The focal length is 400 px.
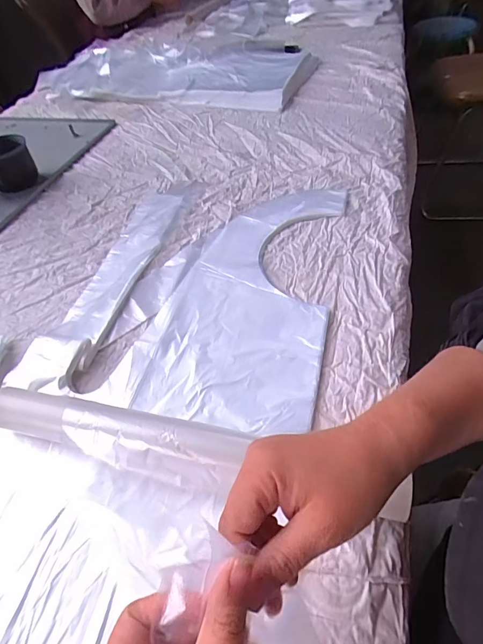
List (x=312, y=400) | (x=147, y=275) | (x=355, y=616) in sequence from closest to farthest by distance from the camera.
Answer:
(x=355, y=616), (x=312, y=400), (x=147, y=275)

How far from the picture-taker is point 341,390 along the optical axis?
38.9cm

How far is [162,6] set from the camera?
1.713 meters

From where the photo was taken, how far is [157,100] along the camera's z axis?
93.0 cm

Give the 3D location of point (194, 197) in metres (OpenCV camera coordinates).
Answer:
(-0.075, -0.198, 0.641)

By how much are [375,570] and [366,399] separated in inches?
5.52

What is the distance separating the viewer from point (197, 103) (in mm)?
887

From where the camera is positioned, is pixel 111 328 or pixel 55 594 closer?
pixel 55 594

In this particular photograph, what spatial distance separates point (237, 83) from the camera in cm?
91.7

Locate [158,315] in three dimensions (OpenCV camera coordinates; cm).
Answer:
(-9.6, -0.7, 46.9)

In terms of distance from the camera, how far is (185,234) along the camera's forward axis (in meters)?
0.584

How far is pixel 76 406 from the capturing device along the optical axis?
366 mm

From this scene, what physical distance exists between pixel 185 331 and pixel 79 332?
11.9 centimetres

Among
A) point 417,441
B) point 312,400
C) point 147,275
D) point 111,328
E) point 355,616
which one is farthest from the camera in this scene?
point 147,275

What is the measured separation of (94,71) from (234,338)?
0.989m

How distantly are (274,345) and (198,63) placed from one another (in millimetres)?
903

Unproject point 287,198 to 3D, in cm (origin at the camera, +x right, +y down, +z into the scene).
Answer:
(7.1, -18.9, 61.9)

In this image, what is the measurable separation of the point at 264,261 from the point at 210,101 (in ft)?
1.767

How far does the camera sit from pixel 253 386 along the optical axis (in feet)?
1.303

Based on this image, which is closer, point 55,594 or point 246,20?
point 55,594

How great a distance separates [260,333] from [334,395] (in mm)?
104

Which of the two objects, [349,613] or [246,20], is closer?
[349,613]

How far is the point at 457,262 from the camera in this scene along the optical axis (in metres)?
1.556
